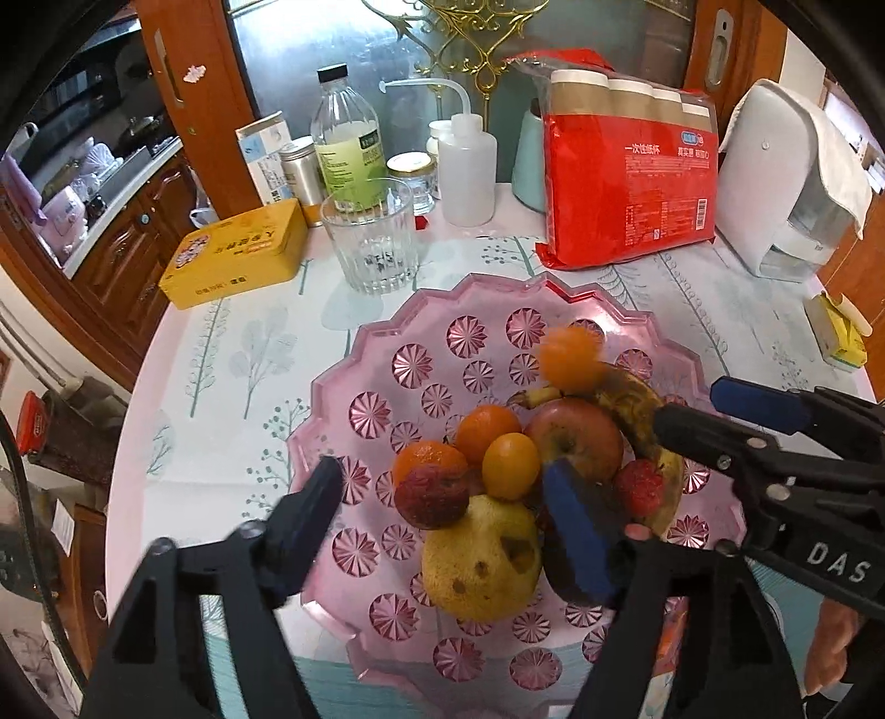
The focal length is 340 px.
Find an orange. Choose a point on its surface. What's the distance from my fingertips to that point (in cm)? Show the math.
Where the fingertips would meet: pixel (439, 463), depth ≈ 13.1 cm
Orange: pixel (413, 455), depth ≈ 18.4 cm
Forward = object depth - fingertip depth = 18.4 - 13.1 = 5.3 cm
Right of the fingertips ≈ -1.5 cm
Down from the fingertips ≈ 0.9 cm
Total distance = sqrt(forward^2 + right^2 + down^2) = sqrt(5.3^2 + (-1.5)^2 + 0.9^2) = 5.6 cm
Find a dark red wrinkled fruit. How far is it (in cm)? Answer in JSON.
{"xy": [431, 498], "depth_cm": 14.2}
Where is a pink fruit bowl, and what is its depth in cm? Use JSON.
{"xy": [456, 350], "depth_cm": 23.5}
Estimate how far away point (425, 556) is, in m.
0.15
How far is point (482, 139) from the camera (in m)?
0.28
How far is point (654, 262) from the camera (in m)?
0.33
